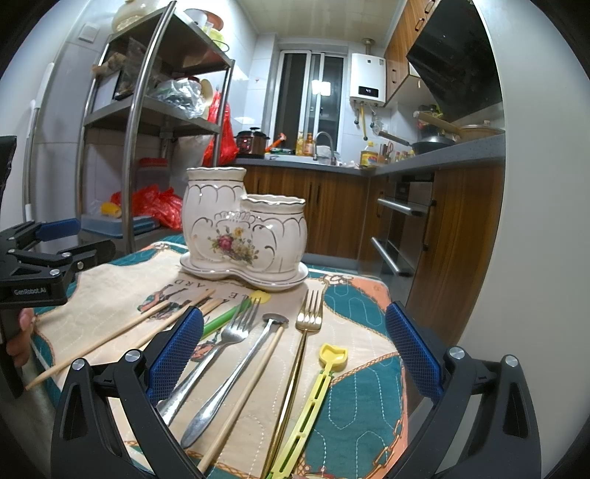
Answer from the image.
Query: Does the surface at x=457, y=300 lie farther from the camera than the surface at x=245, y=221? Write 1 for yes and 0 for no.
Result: 1
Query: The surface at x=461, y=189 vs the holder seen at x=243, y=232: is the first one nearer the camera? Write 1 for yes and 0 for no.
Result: 0
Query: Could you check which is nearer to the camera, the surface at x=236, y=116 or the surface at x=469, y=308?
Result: the surface at x=469, y=308
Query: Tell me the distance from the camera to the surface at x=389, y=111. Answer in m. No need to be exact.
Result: 1.84 meters
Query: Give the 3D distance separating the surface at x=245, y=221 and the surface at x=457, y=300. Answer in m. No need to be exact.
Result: 0.44 meters
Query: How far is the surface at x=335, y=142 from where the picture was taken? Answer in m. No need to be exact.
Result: 2.13 meters
